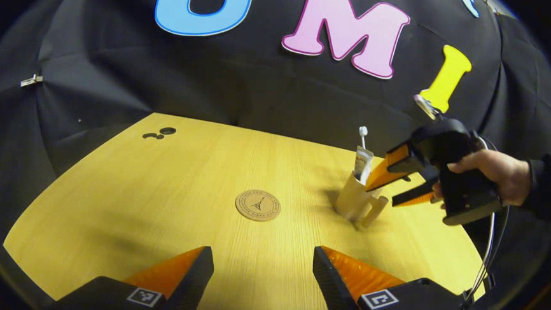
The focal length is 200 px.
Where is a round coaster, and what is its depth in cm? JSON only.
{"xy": [256, 202], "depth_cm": 39.0}
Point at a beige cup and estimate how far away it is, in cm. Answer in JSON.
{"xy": [358, 204], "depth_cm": 37.1}
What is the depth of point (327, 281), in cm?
10.2
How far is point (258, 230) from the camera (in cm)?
32.9
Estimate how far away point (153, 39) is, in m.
0.44
